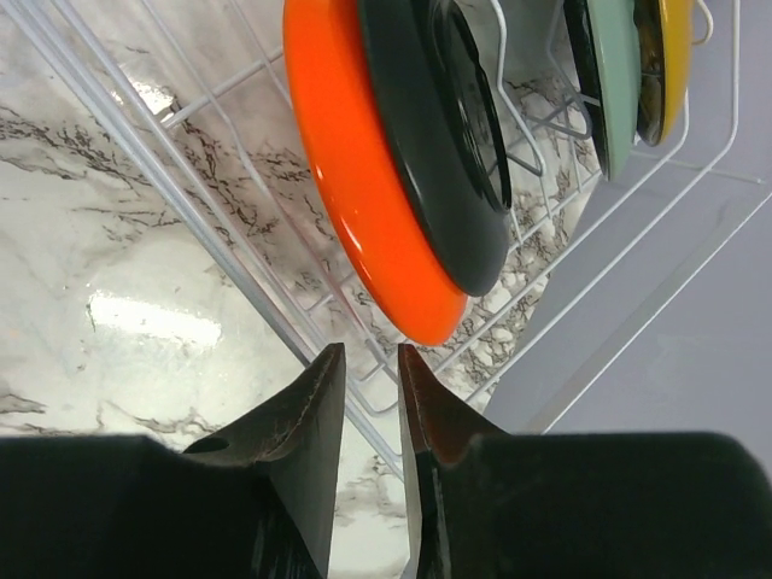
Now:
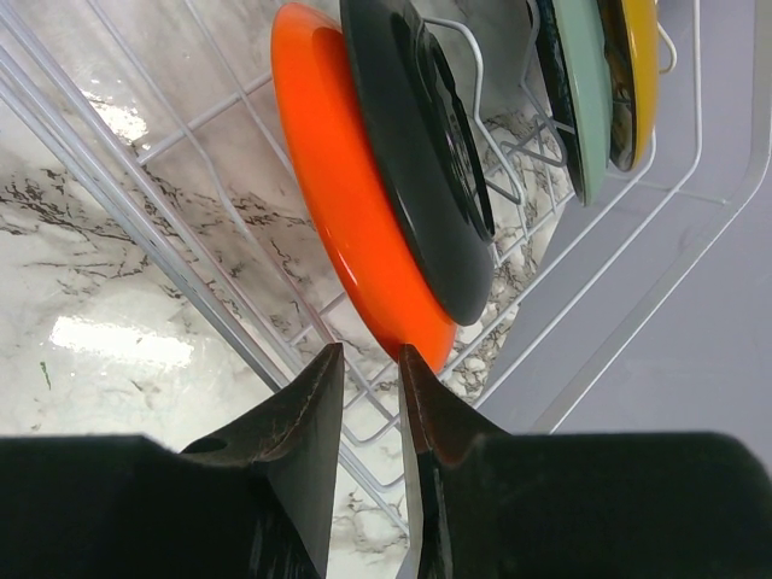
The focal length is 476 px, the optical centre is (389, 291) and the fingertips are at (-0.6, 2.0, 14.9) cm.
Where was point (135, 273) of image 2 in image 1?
[175, 222]
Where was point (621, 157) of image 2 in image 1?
[649, 131]
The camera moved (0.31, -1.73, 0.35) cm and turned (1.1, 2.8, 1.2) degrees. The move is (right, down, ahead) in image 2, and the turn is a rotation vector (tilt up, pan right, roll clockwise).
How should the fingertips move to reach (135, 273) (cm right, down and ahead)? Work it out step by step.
Match in image 1: (175, 222)
Lens distortion: small
With the camera's turn undone = (175, 222) rotated by (-1.1, -2.8, -1.2) degrees = (146, 235)
Parallax in y = 235 - 273 = -38 px
Pixels from centre = 235 - 291 = -56 px
Depth = (focal length · move down - pixels from centre · move ahead) / parallax = (476 · (-1.73) - (-56) · 0.35) / (-38) = (-823.48 - (-19.6)) / (-38) = -803.88 / (-38) = 21.2 cm
Right of the camera = (x - centre x) · depth / focal length = (135 - 389) · 21.2 / 476 = -11.3 cm
Down from the camera = (y - centre y) · depth / focal length = (273 - 291) · 21.2 / 476 = -0.8 cm
Offset = (right, down, depth) - fingertips = (-11.3, -0.8, 21.2) - (-0.6, 2.0, 14.9) = (-10.7, -2.8, 6.3) cm
Is that point where the fingertips would close? no
